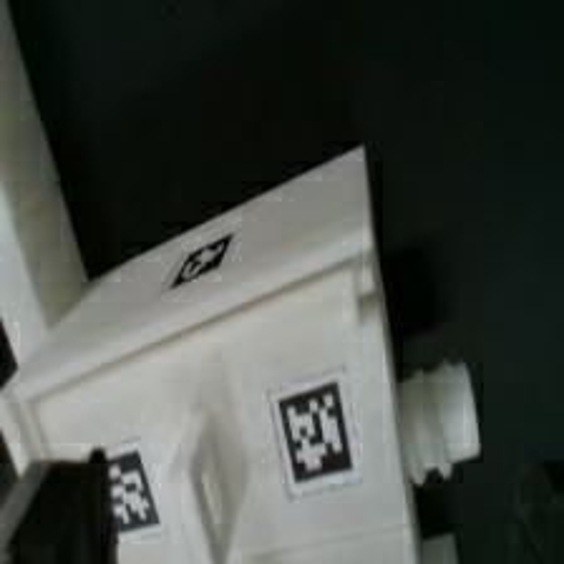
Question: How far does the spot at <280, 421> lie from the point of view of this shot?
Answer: 130 millimeters

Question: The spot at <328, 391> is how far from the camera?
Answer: 124 millimeters

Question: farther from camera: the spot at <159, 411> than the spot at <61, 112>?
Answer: no

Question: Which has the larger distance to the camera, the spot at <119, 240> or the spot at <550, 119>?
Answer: the spot at <119, 240>

